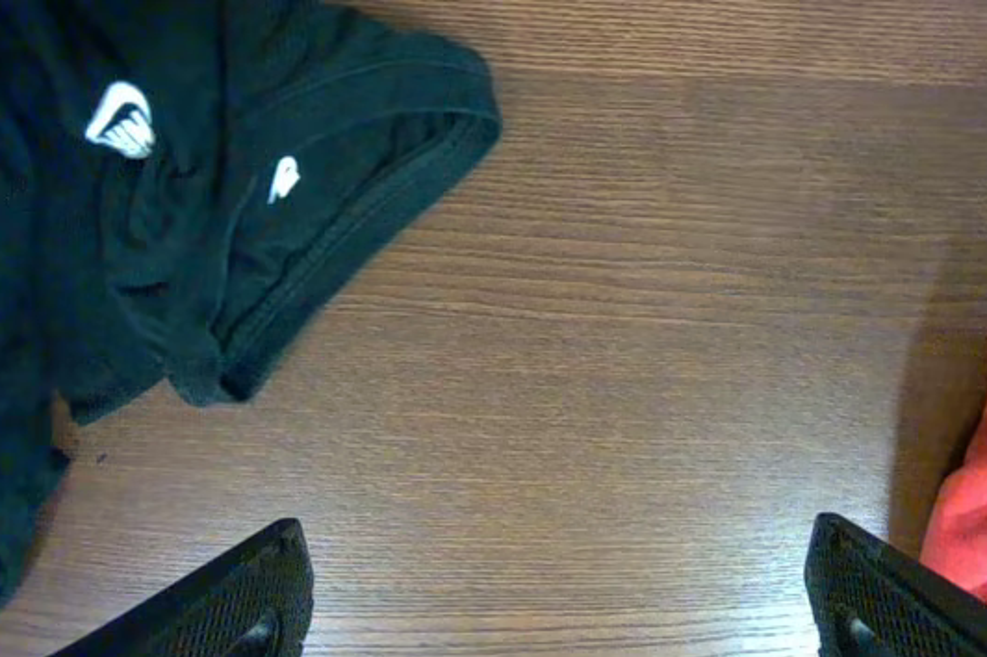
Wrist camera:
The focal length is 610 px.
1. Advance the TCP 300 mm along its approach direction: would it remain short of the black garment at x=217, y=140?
Nope.
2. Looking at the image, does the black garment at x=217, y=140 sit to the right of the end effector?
Nope.
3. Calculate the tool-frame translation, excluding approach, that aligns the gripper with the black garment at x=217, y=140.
Left: 131 mm and up: 39 mm.
